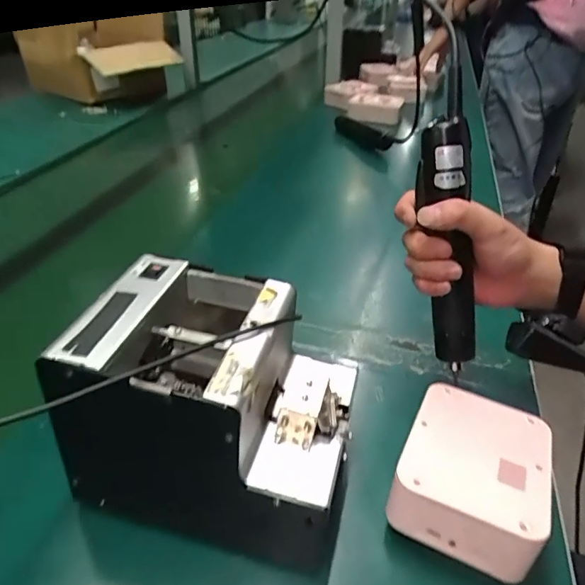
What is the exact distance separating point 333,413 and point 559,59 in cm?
132.2

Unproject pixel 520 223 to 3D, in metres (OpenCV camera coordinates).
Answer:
(0.650, -0.196, 1.433)

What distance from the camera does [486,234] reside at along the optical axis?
0.391 meters

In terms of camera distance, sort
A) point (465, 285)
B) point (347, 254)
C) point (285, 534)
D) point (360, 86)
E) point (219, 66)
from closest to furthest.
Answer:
1. point (285, 534)
2. point (465, 285)
3. point (360, 86)
4. point (219, 66)
5. point (347, 254)

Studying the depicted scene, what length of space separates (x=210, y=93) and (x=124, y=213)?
748 mm

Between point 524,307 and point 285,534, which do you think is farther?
point 524,307

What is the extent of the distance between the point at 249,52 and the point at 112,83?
731 millimetres

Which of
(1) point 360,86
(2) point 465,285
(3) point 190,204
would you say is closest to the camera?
(2) point 465,285

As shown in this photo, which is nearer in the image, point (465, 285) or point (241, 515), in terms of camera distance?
point (241, 515)

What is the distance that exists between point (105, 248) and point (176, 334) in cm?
66.8

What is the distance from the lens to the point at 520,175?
1402mm

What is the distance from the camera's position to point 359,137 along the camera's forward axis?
3.408 ft

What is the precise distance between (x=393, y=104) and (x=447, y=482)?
1.088 meters

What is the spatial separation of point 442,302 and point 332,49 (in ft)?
4.139

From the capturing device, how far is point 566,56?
128.7 centimetres

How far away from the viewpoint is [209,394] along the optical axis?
0.892 feet

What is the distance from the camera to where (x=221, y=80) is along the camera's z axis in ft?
5.281

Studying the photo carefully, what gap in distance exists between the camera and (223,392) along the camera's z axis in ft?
0.899

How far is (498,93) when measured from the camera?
133.1 cm

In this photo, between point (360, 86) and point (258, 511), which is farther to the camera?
point (360, 86)

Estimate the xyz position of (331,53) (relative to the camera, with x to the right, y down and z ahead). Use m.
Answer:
(0.112, -0.693, 1.461)

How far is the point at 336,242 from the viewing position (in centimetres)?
171.1

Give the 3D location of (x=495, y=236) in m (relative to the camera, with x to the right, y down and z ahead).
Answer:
(0.158, -0.043, 0.393)
